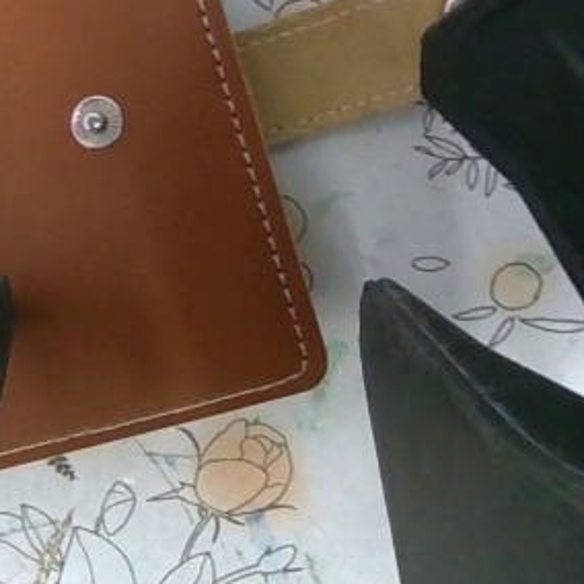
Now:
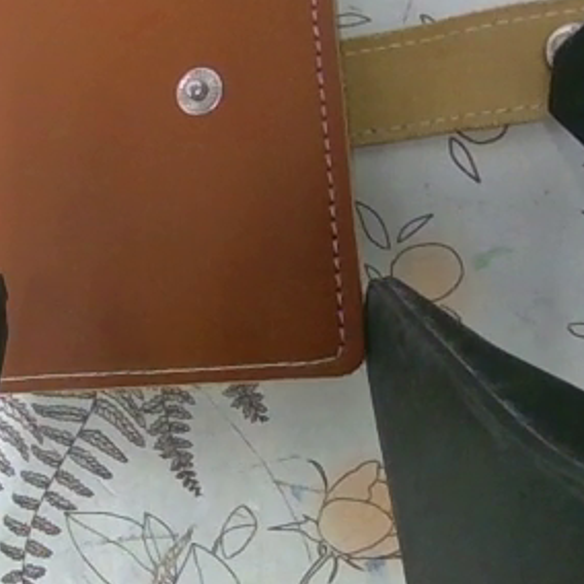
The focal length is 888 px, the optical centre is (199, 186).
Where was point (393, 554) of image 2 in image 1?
[271, 505]
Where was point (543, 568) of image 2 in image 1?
on the gripper
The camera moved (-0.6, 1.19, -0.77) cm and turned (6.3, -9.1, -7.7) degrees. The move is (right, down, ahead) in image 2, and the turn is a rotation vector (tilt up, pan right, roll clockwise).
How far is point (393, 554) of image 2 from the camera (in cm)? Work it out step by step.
Match in image 1: (271, 505)
Lens distortion: small
Corrected for the turn = (271, 505) rotated by (-6.3, 9.1, 7.7) degrees = (369, 646)
Parallax in y = 646 - 554 = 92 px
Pixels from centre = 646 - 186 = 460 px
Depth = (focal length · move down - pixels from centre · move ahead) / parallax = (888 · 1.19 - 460 · (-0.77)) / 92 = (1056.72 - (-354.2)) / 92 = 1410.92 / 92 = 15.3 cm
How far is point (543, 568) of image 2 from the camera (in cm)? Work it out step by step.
Match in image 1: it moves with the camera, so can't triangulate
Estimated depth ≈ 7.7 cm
